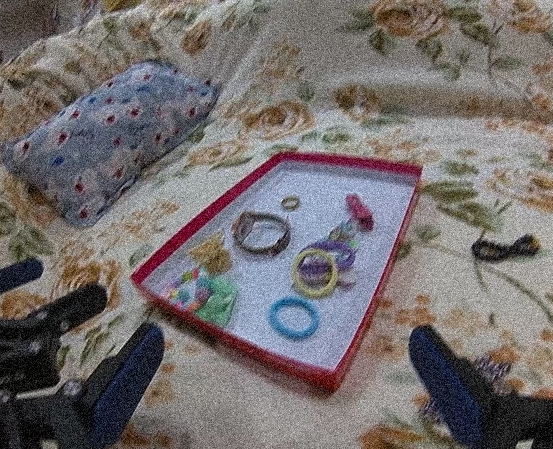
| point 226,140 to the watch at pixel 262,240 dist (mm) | 450 |
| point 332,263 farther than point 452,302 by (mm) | 44 |
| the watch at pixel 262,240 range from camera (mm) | 311 |
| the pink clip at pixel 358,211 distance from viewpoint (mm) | 299 |
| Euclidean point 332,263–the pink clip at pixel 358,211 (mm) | 90 |
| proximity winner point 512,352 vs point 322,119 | point 512,352 |
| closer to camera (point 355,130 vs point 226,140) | point 355,130 |
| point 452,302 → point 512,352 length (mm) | 64 |
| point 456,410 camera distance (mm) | 62 |
